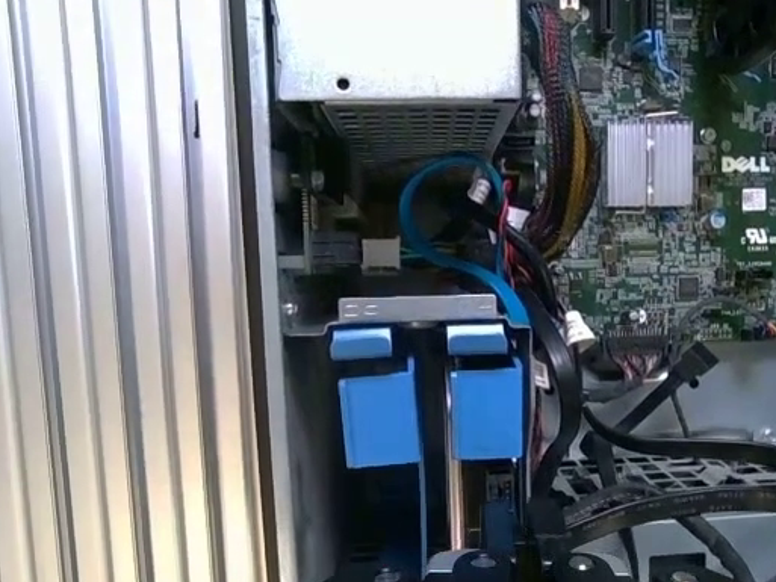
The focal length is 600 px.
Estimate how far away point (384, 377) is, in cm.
16.8
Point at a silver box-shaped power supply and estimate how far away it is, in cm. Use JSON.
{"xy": [407, 55], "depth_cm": 15.1}
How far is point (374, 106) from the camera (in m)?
0.155
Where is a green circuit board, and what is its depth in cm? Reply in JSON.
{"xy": [640, 265], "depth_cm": 30.9}
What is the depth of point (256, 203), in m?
0.148
